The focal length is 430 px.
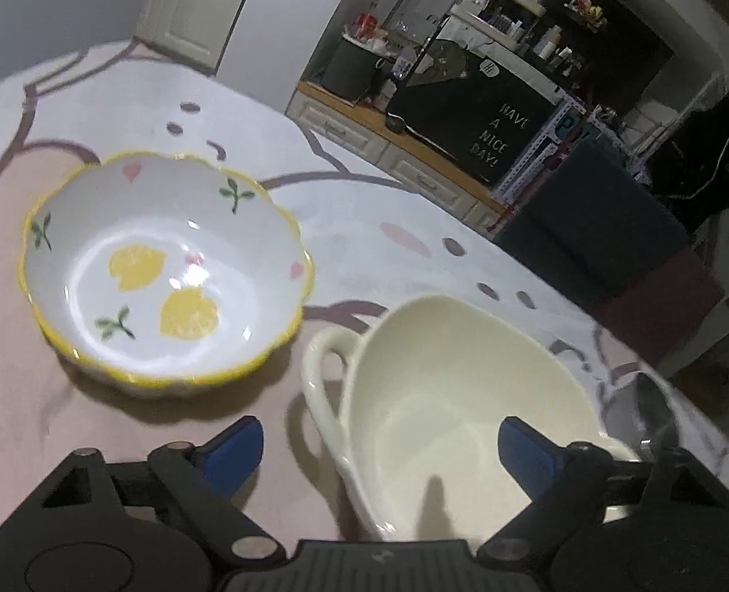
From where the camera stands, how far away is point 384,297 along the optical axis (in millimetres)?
305

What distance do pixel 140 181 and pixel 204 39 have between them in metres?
2.168

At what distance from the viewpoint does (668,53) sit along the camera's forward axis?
1.507m

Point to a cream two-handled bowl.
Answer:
(457, 409)

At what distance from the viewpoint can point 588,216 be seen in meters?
0.943

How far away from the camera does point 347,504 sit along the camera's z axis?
19.3 cm

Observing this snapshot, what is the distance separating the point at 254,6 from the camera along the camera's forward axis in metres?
1.633

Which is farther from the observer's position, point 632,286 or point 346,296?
point 632,286

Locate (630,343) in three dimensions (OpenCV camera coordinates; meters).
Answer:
(1.275, 0.211, 1.771)

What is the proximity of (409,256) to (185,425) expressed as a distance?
22.8 centimetres

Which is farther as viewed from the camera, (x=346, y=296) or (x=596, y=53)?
(x=596, y=53)

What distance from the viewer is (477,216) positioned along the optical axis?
1959 millimetres

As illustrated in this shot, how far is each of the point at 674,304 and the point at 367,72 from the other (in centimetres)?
176.8

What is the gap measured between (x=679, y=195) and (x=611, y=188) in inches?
40.94

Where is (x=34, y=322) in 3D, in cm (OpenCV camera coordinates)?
(-16.9, 1.0, 17.2)

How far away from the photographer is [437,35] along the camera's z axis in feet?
5.291

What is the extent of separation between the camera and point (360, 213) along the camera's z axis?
14.20 inches

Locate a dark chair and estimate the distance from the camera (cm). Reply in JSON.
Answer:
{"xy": [602, 230], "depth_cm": 94.9}

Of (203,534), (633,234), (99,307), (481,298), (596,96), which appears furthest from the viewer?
(596,96)
